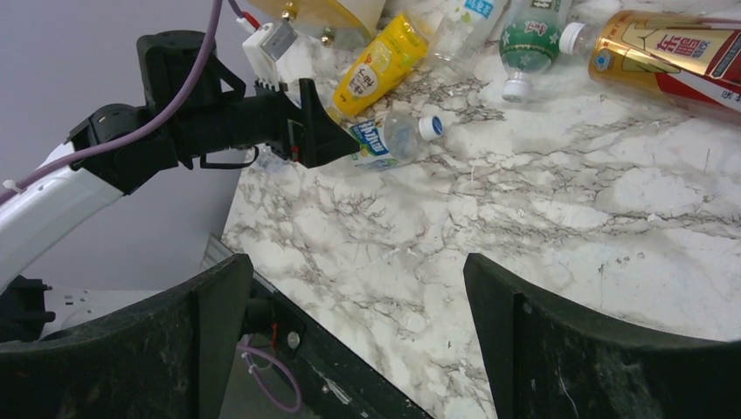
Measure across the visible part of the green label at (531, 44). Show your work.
Real size ~ 5.9 cm
Opposite edges: (500, 42), (557, 47)
Apparent size = sqrt((557 - 500)**2 + (47 - 42)**2) = 57 px
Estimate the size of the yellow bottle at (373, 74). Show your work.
Real size ~ 17.4 cm
Opposite edges: (339, 111), (423, 23)
Apparent size = sqrt((423 - 339)**2 + (111 - 23)**2) = 122 px
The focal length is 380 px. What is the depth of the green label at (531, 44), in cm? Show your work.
Distance = focal length * real size / apparent size = 380 * 5.9 / 57 = 39.3 cm
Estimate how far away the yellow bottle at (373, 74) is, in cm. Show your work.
Distance = focal length * real size / apparent size = 380 * 17.4 / 122 = 54.2 cm
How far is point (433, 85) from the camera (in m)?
0.534
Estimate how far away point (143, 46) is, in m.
0.340
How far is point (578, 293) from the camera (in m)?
0.384
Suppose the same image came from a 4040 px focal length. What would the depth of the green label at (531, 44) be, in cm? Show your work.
Distance = focal length * real size / apparent size = 4040 * 5.9 / 57 = 418.2 cm
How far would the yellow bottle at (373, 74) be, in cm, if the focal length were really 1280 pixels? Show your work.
Distance = focal length * real size / apparent size = 1280 * 17.4 / 122 = 182.6 cm
